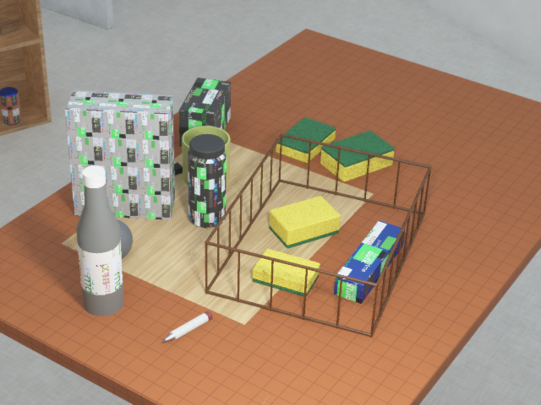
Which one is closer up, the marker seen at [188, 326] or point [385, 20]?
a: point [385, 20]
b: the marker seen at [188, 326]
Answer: b
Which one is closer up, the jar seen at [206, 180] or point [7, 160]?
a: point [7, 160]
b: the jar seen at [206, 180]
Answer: b
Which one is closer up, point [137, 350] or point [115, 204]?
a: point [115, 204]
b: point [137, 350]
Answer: b
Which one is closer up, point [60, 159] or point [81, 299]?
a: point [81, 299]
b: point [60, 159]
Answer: a
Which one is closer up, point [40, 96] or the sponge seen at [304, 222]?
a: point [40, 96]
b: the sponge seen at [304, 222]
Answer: b
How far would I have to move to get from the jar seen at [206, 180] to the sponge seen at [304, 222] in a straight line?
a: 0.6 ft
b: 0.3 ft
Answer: a
